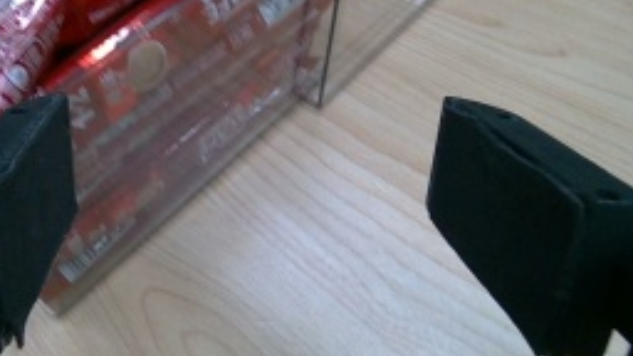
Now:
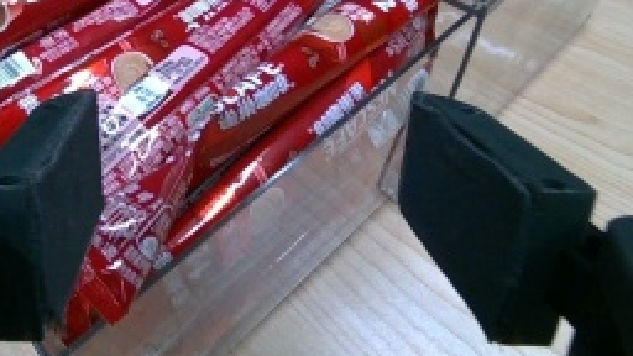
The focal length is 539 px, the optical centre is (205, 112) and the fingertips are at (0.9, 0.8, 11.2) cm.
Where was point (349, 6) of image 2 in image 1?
out of view
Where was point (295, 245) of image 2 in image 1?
[199, 127]
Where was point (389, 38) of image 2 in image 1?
out of view
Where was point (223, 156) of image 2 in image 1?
[103, 12]
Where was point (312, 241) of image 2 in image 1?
[218, 123]
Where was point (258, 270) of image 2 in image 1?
[160, 147]
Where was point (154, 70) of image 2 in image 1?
out of view
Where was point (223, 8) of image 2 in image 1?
out of view
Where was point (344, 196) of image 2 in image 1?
[244, 77]
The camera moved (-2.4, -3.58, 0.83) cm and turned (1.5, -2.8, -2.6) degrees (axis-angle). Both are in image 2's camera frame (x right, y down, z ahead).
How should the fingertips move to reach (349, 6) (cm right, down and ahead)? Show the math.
In image 1: out of view, so can't triangulate
Estimated depth ≈ 16.4 cm
Right of the camera = (x - centre x) × depth / focal length = (349 - 205) × 16.4 / 539 = 4.4 cm
Down from the camera = (y - centre y) × depth / focal length = (6 - 112) × 16.4 / 539 = -3.2 cm
From the fingertips = (right, down, depth) - fingertips = (4.4, -3.2, 16.4) - (0.9, 0.8, 11.2) = (3.5, -4.0, 5.2) cm
Would the fingertips close on that exact spot? no
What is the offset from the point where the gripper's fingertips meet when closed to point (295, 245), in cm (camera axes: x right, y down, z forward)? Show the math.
In image 1: (199, 127)
Lens distortion: small
With the camera's turn undone = (199, 127) rotated by (-1.5, 2.8, 2.6) degrees = (224, 141)
Disparity in y = 141 - 245 = -104 px
Pixels from centre = 141 - 112 = 29 px
Depth = (focal length × move down - pixels from centre × move ahead) / disparity = (539 × (-3.58) - 29 × 0.83) / (-104) = (-1929.62 - 24.07) / (-104) = -1953.69 / (-104) = 18.8 cm
Right of the camera = (x - centre x) × depth / focal length = (295 - 205) × 18.8 / 539 = 3.1 cm
Down from the camera = (y - centre y) × depth / focal length = (245 - 112) × 18.8 / 539 = 4.6 cm
From the fingertips = (right, down, depth) - fingertips = (3.1, 4.6, 18.8) - (0.9, 0.8, 11.2) = (2.2, 3.8, 7.6) cm
Would the fingertips close on that exact spot? no
